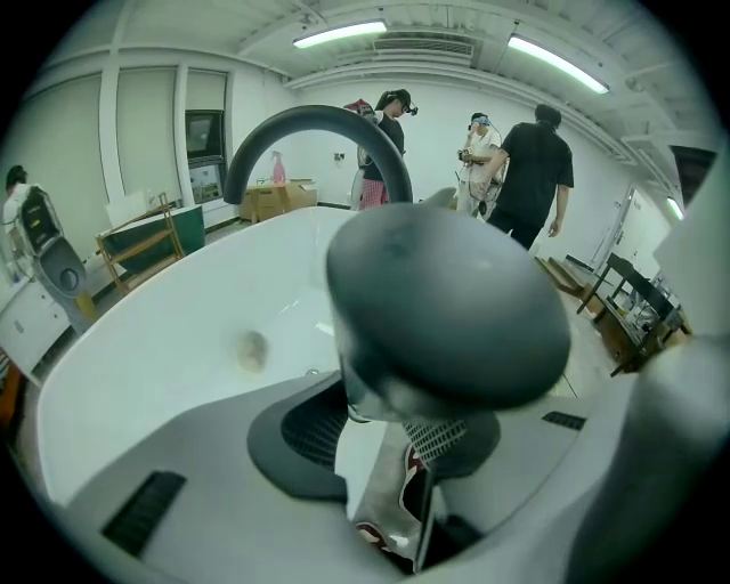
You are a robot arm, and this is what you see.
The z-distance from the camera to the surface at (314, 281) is 41.5 inches.
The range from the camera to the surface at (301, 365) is 26.2 inches.
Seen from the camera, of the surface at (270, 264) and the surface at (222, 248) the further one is the surface at (270, 264).
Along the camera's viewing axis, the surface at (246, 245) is 25.0 inches out.
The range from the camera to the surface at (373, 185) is 52.2 inches.
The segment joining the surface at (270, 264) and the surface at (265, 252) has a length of 2.5 inches.
